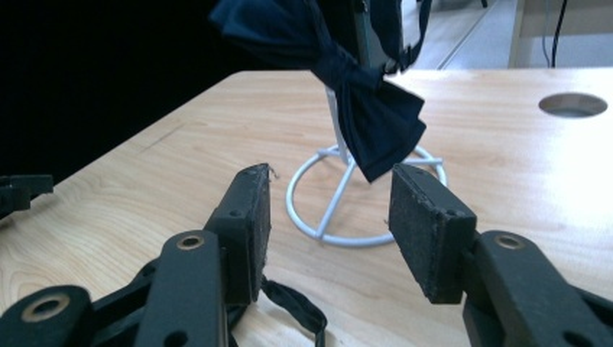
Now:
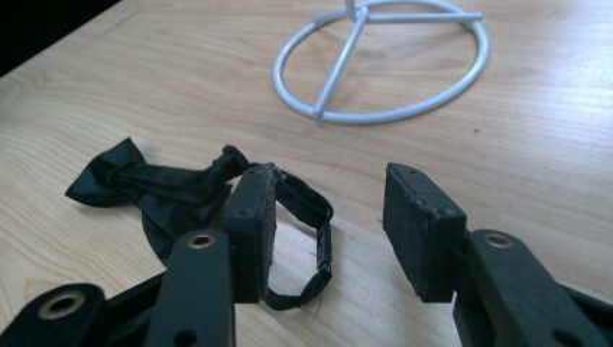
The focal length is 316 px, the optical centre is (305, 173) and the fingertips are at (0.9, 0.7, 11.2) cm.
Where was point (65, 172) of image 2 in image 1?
[117, 272]
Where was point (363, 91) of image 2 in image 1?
[354, 217]
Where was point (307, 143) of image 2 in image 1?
[310, 260]
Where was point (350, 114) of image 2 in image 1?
[343, 237]
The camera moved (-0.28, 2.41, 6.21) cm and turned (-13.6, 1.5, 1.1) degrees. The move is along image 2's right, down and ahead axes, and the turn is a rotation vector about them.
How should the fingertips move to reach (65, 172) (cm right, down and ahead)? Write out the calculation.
Same point in image 1: (117, 272)
Lens distortion: small
Without the rotation = (117, 272) rotated by (13.6, -1.5, -1.1) degrees = (116, 198)
Shift in x = 116 − 65 = 51 px
Pixels from centre = 116 − 305 = -189 px
Depth = (focal length × move right − pixels from centre × move ahead) / shift = (316 × (-0.28) − (-189) × 6.21) / 51 = (-88.48 − (-1173.69)) / 51 = 1085.21 / 51 = 21.3 cm
Right of the camera ≈ -16.4 cm
Down from the camera ≈ 0.0 cm
Offset = (right, down, depth) − fingertips = (-16.4, 0.0, 21.3) − (0.9, 0.7, 11.2) = (-17.3, -0.7, 10.1) cm
Between the fingers? no
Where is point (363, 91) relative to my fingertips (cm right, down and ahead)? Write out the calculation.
Same point in image 1: (354, 217)
Lens distortion: small
Without the rotation = (354, 217) rotated by (13.6, -1.5, -1.1) degrees = (345, 141)
Shift in y = 141 − 91 = 50 px
Pixels from centre = 141 − 173 = -32 px
Depth = (focal length × move down − pixels from centre × move ahead) / shift = (316 × 2.41 − (-32) × 6.21) / 50 = (761.56 − (-198.72)) / 50 = 960.28 / 50 = 19.2 cm
Right of the camera = (x − centre x) × depth / focal length = (363 − 305) × 19.2 / 316 = 3.5 cm
Down from the camera = (y − centre y) × depth / focal length = (91 − 173) × 19.2 / 316 = -5.0 cm
Offset = (right, down, depth) − fingertips = (3.5, -5.0, 19.2) − (0.9, 0.7, 11.2) = (2.6, -5.7, 8.0) cm
Between the fingers? no
